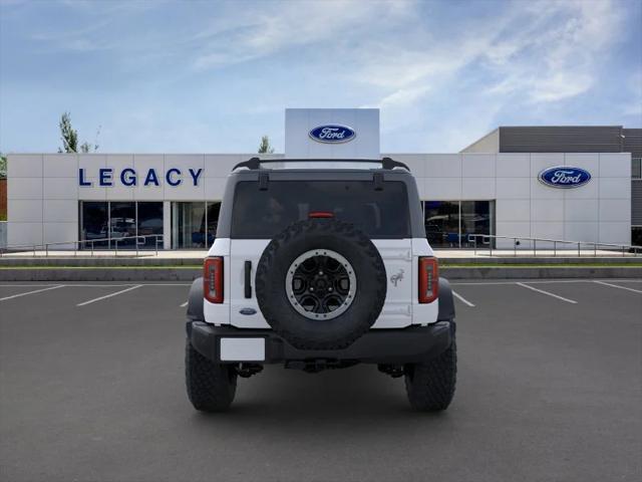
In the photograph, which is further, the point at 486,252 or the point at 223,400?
the point at 486,252

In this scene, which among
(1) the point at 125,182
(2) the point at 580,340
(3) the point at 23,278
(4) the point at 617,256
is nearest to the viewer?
(2) the point at 580,340

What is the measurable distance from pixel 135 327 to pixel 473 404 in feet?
19.2

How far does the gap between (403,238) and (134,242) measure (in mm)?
26627

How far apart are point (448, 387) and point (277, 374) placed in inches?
84.0

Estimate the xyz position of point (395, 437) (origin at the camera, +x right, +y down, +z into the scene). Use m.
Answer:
(0.55, 1.45, 4.18)

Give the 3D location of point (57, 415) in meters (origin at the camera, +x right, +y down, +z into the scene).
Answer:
(-2.21, 1.46, 4.74)

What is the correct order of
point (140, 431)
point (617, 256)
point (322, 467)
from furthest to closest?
point (617, 256), point (140, 431), point (322, 467)

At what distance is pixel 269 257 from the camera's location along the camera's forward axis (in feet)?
12.5

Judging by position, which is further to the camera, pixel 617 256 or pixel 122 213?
pixel 122 213

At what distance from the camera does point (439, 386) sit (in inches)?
181

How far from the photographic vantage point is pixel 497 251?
26312 millimetres

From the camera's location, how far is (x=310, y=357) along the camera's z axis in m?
3.99

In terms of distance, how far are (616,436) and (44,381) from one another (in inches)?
210

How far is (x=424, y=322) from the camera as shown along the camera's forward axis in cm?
422

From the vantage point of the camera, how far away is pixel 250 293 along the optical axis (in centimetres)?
411

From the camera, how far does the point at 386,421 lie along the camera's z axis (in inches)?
179

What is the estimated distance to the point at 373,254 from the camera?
12.6 ft

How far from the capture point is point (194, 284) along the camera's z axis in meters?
5.00

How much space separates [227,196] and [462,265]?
52.2ft

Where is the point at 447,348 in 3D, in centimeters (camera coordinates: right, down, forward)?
(101, 86, 448)

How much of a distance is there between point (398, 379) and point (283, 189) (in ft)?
8.73

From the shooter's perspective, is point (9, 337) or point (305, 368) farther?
point (9, 337)
